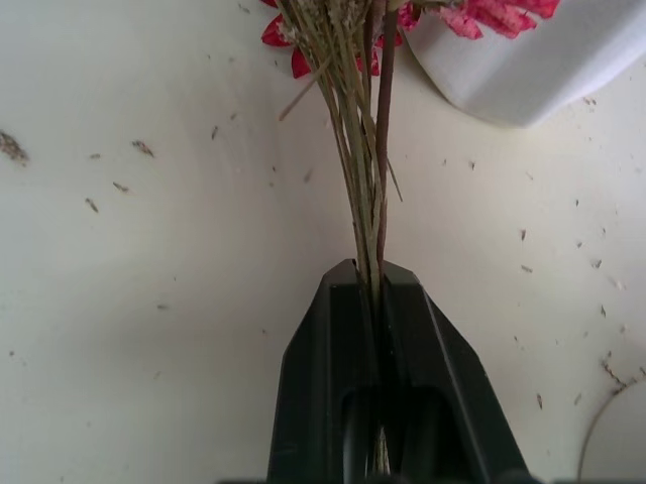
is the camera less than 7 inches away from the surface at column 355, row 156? Yes
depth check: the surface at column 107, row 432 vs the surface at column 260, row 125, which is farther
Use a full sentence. Between the surface at column 107, row 432 and the surface at column 260, row 125, the more distant from the lens is the surface at column 260, row 125.
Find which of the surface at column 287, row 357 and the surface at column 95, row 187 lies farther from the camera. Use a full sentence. Of the surface at column 287, row 357 and the surface at column 95, row 187, the one with the larger depth is the surface at column 95, row 187.
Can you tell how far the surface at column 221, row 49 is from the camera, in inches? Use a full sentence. The surface at column 221, row 49 is at a depth of 4.6 inches.
